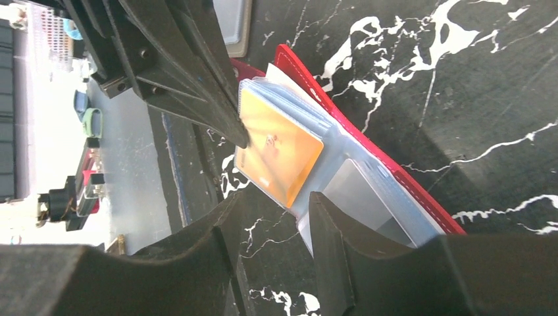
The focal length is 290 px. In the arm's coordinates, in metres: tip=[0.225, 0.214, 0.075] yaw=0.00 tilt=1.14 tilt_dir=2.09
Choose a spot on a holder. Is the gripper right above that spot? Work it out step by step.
Holder: pixel (395, 178)
Where the gripper would land: (345, 191)
Error right in the picture ≈ 0.053 m
Error up in the picture ≈ 0.010 m
Picture right, in the arm's axes = (cos(yaw), sin(yaw)) = (cos(0.00), sin(0.00)) = (1.000, 0.000)
Picture up, in the arm's axes = (-sin(yaw), cos(yaw)) = (0.000, 1.000)
Move = error right * picture right + error up * picture up = 0.053 * (1.000, 0.000) + 0.010 * (0.000, 1.000) = (0.053, 0.010) m
Goal = tip + move = (0.225, 0.214) + (0.053, 0.010) = (0.278, 0.224) m
Length of the move = sqrt(0.053^2 + 0.010^2) = 0.054 m
Lined up (within 0.02 m)? 0.054 >= 0.02, so no
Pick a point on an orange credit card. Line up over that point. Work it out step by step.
Orange credit card: pixel (279, 148)
Where the gripper would land: (345, 191)
Error right in the picture ≈ -0.008 m
Error up in the picture ≈ 0.027 m
Picture right, in the arm's axes = (cos(yaw), sin(yaw)) = (cos(0.00), sin(0.00)) = (1.000, 0.000)
Picture up, in the arm's axes = (-sin(yaw), cos(yaw)) = (0.000, 1.000)
Move = error right * picture right + error up * picture up = -0.008 * (1.000, 0.000) + 0.027 * (0.000, 1.000) = (-0.008, 0.027) m
Goal = tip + move = (0.225, 0.214) + (-0.008, 0.027) = (0.217, 0.241) m
Length of the move = sqrt((-0.008)^2 + 0.027^2) = 0.028 m
Lined up to begin with (within 0.02 m)? 0.028 >= 0.02, so no
